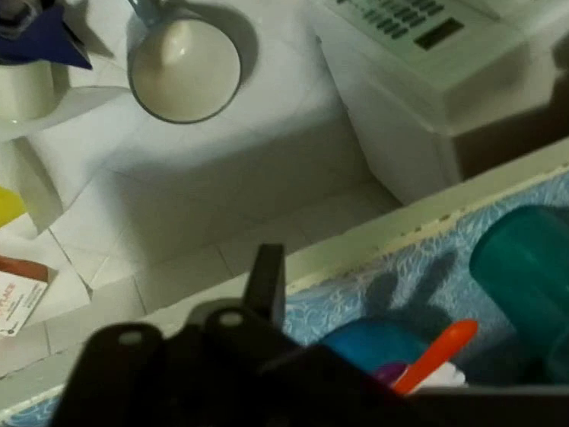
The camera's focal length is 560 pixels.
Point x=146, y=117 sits 61 cm from the camera.
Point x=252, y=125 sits 67 cm from the camera.
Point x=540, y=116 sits 46 cm from the camera.
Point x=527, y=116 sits 45 cm from the camera.
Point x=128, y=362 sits 10 cm from the camera.
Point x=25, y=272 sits 64 cm from the camera.
